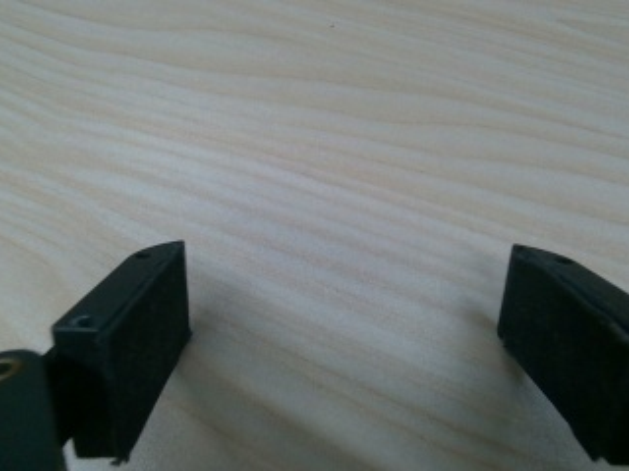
Question: Distance, point x=569, y=142 to point x=514, y=373? (in mm) Just the number.
Answer: 79

Question: Let me know the depth of point x=569, y=142. (in mm) Just the number.
Answer: 136

Question: Looking at this photo, what's the depth of point x=205, y=409? (in mm) Just the number.
Answer: 94

Question: Can you measure point x=329, y=297 to point x=164, y=106? (in mm) Just the number.
Answer: 85

